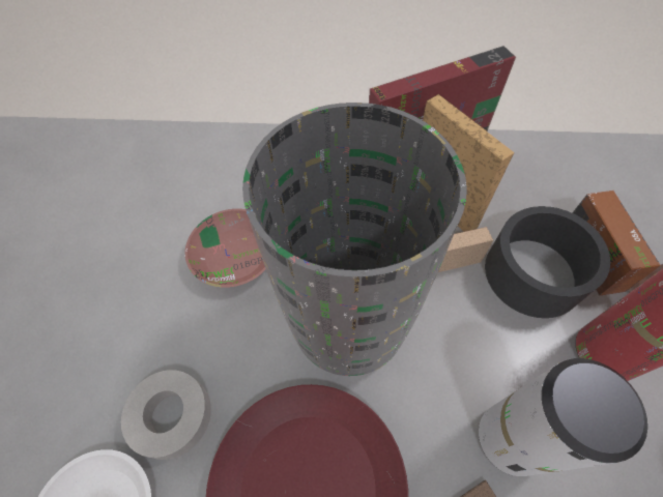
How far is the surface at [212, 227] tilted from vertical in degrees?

approximately 43 degrees

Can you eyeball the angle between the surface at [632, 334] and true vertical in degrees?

approximately 0 degrees

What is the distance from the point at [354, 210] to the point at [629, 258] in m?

approximately 0.24 m

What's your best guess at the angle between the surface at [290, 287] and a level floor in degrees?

approximately 90 degrees

